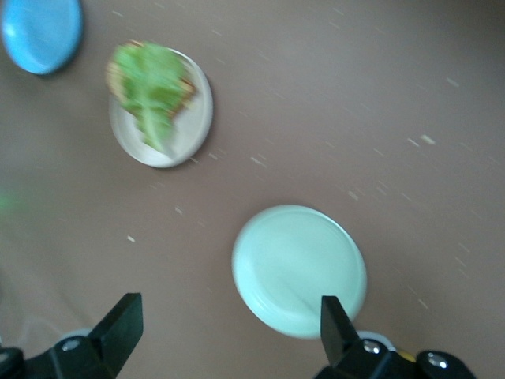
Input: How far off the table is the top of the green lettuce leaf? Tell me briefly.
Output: Its top is 2.0in up.
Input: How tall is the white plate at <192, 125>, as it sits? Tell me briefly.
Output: I'd say 0.9in.
